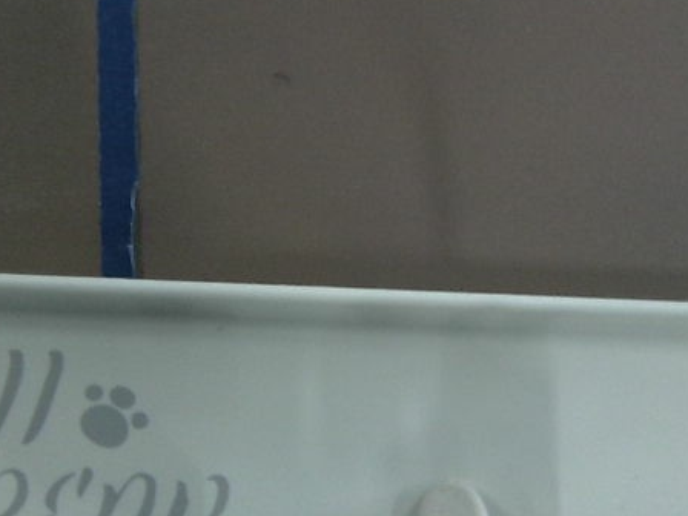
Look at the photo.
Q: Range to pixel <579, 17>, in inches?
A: 6.6 inches
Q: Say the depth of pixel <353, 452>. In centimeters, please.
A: 17.7 centimeters
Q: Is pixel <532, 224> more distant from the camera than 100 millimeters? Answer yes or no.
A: yes
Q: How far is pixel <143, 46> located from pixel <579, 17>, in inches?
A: 4.2 inches
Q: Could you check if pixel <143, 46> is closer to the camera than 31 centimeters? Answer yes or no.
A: yes
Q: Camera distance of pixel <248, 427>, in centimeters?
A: 17.8 centimeters
